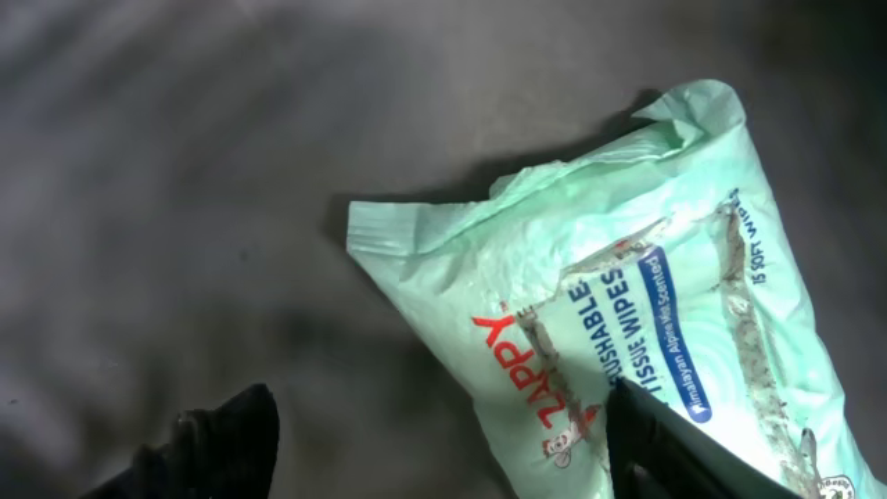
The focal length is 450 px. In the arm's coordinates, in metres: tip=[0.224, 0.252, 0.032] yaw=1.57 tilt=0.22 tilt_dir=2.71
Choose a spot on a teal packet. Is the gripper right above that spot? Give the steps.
Teal packet: at (586, 282)
Going straight down, the gripper lands at: (434, 368)
Gap right in the image ≈ 0.029 m
Gap up in the image ≈ 0.028 m
Image right, in the arm's axes = (cos(yaw), sin(yaw)) = (cos(1.57), sin(1.57)) = (0.001, 1.000)
Image up, in the arm's axes = (-sin(yaw), cos(yaw)) = (-1.000, 0.001)
Move = gap right × image right + gap up × image up = 0.029 × (0.001, 1.000) + 0.028 × (-1.000, 0.001) = (-0.028, 0.029) m
Goal = tip + move = (0.224, 0.252) + (-0.028, 0.029) = (0.196, 0.281) m
Distance to move = √((-0.028)² + 0.029²) = 0.040 m
Lined up (within 0.02 m)? 0.040 ≥ 0.02, so no
